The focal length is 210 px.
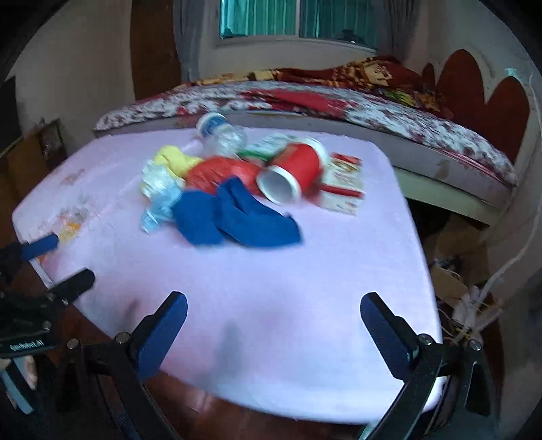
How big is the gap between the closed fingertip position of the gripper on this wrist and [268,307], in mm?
43

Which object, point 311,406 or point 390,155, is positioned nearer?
point 311,406

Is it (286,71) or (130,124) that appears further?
(286,71)

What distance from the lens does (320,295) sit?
170 millimetres

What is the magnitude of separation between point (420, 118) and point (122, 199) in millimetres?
826

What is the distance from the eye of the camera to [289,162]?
9.19 inches

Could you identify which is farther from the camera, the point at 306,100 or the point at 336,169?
the point at 306,100

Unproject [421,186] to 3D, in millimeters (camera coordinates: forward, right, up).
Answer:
(553, 495, 156)

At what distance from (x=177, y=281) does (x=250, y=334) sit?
8.7 cm

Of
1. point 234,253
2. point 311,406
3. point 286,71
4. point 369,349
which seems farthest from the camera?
point 286,71

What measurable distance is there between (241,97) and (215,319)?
0.606 m

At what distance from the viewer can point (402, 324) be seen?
0.236 feet

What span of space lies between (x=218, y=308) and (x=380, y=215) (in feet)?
0.727

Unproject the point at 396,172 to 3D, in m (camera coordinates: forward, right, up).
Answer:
(0.550, 0.388, 0.192)

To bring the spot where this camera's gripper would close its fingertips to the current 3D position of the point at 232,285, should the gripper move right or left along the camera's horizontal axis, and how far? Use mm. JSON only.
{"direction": "left", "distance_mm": 37}

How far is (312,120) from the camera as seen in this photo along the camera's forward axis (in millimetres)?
508

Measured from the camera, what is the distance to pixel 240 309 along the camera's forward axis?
0.532ft

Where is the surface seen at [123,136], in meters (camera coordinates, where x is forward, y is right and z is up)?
(0.572, -0.561, 0.364)

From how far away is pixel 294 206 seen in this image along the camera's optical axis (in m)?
0.258

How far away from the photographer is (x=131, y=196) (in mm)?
288

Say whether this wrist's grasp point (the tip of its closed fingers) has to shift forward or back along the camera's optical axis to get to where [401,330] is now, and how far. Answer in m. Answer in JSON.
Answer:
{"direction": "back", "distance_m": 0.061}

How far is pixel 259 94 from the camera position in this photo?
1.677ft

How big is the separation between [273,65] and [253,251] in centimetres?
200.4

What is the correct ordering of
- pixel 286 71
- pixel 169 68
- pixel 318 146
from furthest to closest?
1. pixel 169 68
2. pixel 286 71
3. pixel 318 146

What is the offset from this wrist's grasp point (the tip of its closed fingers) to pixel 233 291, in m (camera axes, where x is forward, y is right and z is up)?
(0.045, -0.035, -0.014)

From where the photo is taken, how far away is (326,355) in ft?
0.434

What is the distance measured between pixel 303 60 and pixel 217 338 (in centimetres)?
206.9
